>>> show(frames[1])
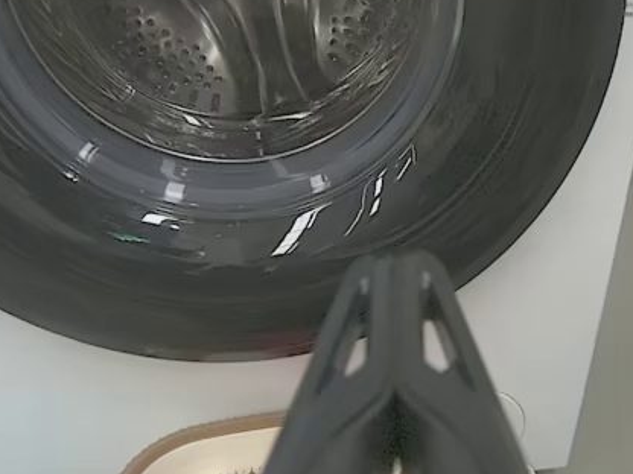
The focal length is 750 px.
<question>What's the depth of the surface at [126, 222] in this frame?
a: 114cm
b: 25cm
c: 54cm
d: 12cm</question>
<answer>c</answer>
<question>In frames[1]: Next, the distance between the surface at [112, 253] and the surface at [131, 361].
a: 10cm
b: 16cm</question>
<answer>a</answer>
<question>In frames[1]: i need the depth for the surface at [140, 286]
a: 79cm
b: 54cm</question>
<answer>b</answer>
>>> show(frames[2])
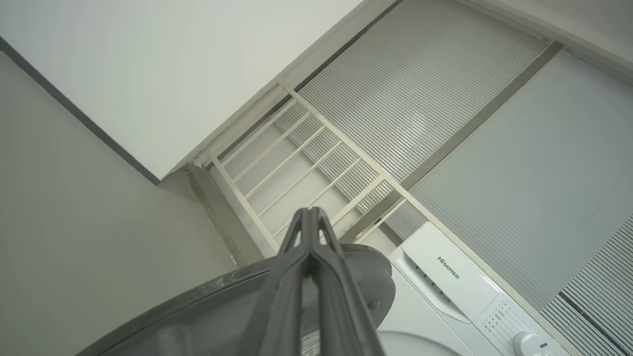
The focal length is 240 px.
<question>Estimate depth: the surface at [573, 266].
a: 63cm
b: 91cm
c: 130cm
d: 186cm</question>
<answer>c</answer>
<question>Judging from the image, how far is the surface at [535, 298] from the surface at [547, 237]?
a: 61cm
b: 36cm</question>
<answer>b</answer>
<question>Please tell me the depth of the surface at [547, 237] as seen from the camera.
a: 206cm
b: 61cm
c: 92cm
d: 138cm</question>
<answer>d</answer>
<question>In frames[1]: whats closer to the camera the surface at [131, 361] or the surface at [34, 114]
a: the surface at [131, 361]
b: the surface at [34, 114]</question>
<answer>b</answer>
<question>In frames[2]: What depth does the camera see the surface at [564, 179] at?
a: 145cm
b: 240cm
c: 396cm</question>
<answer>a</answer>
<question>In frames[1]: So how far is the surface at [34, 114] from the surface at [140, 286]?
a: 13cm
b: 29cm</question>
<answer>a</answer>
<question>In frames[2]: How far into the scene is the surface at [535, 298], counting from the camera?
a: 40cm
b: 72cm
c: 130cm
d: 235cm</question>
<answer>c</answer>
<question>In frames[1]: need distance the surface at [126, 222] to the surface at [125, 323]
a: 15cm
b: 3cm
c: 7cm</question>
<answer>c</answer>
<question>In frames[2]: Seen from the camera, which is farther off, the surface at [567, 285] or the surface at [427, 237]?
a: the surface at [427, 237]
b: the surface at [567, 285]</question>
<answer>b</answer>
